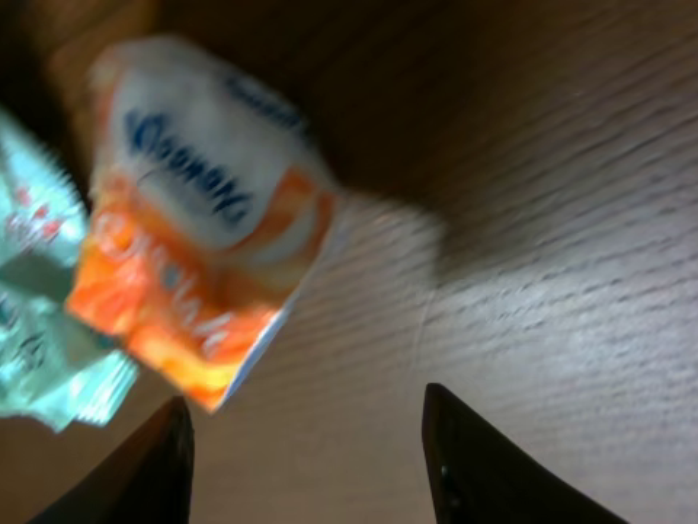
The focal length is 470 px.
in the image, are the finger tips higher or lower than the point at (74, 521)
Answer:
Higher
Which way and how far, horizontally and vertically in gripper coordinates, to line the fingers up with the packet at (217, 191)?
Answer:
1.3 cm to the left and 4.8 cm up
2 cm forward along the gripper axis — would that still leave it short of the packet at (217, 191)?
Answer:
No
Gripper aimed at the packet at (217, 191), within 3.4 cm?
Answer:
No
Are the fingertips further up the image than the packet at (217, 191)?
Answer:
No
